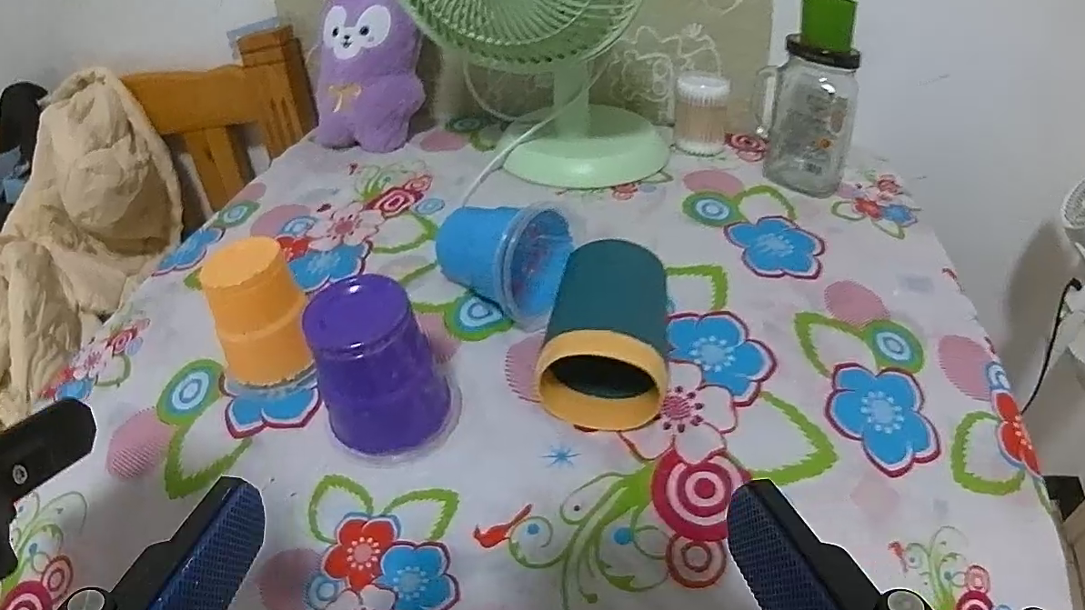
1. With pixel columns counted from the left edge, is the centre column minus the purple plush toy's column negative or positive?
Options: negative | positive
positive
2. If I flick the purple plush toy sideways toward whichever left-or-right border of the image is closest, does it go right or left?
Options: left | right
left
3. If the camera swivels sideways, in which direction, right or left, does the orange cup at 253,295 get centred before it is lost?
Options: left | right
left
4. If fog creeps into the image from the bottom edge, which of the purple plush toy or the orange cup at 253,295 is swallowed first?
Options: the orange cup | the purple plush toy
the orange cup
5. To make the purple cup at 385,389 as far from the camera as the purple plush toy, which way would the purple cup at 385,389 need to move, toward the camera or away from the camera?
Options: toward the camera | away from the camera
away from the camera
